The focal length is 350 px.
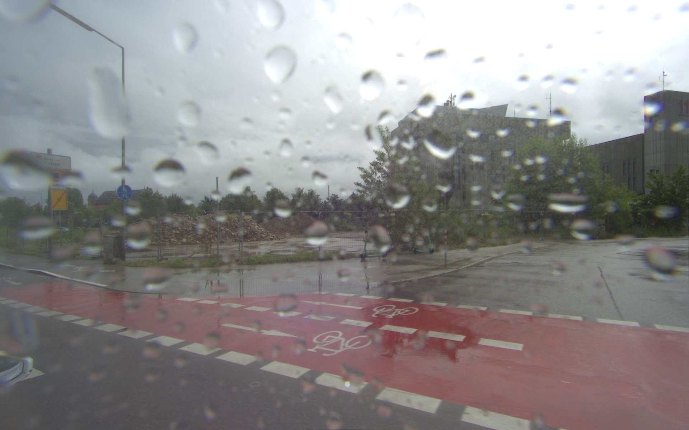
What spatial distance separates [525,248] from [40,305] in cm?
1993

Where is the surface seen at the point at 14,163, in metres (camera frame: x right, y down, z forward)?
(-15.48, -2.61, 16.48)

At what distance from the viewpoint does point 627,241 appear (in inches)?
932

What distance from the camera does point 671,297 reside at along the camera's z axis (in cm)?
696

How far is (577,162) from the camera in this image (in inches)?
1178

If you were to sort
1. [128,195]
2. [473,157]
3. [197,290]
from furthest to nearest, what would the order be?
[473,157], [128,195], [197,290]

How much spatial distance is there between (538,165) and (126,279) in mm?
30227

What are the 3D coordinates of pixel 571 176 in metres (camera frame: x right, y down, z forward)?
(18.23, -3.52, 28.35)

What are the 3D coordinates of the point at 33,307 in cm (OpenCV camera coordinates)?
(-609, 161, 688)

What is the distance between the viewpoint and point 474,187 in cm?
7704

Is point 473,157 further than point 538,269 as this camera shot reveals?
Yes

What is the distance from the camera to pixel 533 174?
29.4 meters

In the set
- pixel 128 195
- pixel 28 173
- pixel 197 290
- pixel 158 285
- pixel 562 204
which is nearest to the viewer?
pixel 197 290

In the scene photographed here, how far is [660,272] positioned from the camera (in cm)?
1028

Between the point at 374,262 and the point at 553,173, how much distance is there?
77.6 feet

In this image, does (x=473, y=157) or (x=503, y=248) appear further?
(x=473, y=157)

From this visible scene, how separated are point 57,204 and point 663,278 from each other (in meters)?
22.6

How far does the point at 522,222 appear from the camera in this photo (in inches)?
1167

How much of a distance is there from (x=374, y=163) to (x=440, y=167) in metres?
60.1

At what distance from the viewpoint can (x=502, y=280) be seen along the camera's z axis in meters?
9.30

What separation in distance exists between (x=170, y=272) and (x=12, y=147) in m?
11.8

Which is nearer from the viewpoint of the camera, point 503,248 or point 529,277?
point 529,277

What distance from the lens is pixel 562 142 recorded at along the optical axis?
31640mm
